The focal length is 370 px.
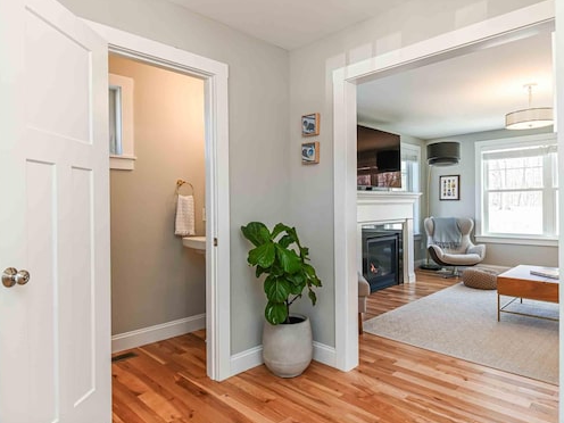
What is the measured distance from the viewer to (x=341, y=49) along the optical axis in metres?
2.58

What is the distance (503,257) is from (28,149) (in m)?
6.66

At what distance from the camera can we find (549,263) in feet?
18.3

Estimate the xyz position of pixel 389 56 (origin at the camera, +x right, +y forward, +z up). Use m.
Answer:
(0.68, 2.29, 0.98)

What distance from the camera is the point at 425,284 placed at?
5.38 m

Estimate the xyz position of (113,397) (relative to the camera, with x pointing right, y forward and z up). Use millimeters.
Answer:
(-1011, 2343, -1115)

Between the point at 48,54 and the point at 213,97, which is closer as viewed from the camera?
the point at 48,54

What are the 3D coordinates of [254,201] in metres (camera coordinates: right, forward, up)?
(-0.20, 2.71, 0.07)

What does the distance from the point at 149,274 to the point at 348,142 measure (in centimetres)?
198

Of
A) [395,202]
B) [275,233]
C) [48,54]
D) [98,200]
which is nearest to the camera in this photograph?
[48,54]

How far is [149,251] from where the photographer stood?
3.23 m

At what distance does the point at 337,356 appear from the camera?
265cm

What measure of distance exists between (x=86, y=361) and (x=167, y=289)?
1.51 metres

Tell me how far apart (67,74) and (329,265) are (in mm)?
1911

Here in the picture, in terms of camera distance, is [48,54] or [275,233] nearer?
[48,54]

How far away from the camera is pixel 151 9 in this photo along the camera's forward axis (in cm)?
219

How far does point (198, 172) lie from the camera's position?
353cm

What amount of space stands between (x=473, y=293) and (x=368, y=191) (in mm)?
1864

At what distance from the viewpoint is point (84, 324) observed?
5.90 feet

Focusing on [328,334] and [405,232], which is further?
[405,232]

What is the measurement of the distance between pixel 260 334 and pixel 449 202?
524 centimetres

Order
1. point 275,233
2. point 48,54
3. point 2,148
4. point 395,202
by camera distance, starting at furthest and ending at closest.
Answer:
point 395,202 > point 275,233 > point 48,54 > point 2,148

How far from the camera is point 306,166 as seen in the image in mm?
2823
